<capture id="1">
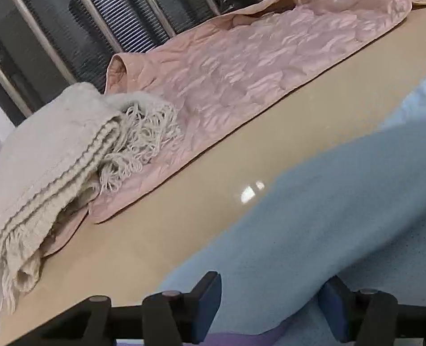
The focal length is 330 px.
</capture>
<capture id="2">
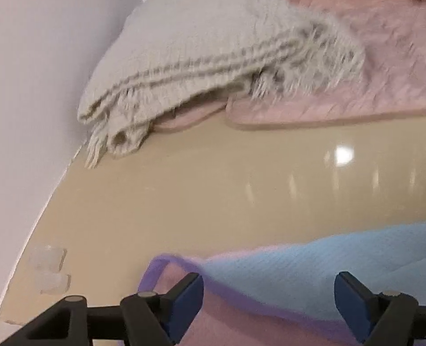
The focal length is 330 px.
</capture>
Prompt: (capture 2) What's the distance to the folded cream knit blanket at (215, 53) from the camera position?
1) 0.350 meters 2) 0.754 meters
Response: 1

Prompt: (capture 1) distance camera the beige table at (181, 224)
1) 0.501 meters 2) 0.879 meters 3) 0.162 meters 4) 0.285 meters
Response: 4

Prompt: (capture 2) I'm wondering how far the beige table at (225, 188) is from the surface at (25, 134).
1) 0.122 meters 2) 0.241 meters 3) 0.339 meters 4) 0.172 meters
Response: 2

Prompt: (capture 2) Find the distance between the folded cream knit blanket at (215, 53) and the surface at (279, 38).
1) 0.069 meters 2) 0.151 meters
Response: 1

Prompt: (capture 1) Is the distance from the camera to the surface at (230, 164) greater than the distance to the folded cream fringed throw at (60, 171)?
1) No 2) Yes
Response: 1

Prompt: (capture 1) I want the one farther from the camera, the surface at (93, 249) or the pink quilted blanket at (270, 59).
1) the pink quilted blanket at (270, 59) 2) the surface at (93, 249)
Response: 1

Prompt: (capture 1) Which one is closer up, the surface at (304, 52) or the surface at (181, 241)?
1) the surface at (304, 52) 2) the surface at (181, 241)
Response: 2

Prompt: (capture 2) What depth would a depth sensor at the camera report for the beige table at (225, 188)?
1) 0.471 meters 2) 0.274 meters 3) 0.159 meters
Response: 2

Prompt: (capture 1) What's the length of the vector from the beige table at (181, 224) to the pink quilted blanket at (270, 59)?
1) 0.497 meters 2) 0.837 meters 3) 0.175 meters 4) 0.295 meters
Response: 4

